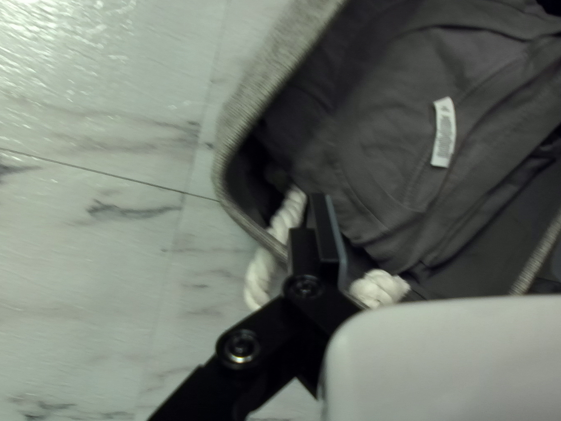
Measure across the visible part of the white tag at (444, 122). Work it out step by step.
Actual size: about 5.6 cm
Edges: (442, 167), (446, 97)
Size in pixels = sqrt((446 - 442)^2 + (167 - 97)^2) = 70 px
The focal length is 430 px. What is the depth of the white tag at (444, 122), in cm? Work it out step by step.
Distance = focal length * actual size / size in pixels = 430 * 5.6 / 70 = 34.4 cm
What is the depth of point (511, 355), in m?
0.067
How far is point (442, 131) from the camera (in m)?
0.323
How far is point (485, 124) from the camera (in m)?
0.339
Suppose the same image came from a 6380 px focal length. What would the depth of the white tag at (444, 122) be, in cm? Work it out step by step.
Distance = focal length * actual size / size in pixels = 6380 * 5.6 / 70 = 510.4 cm
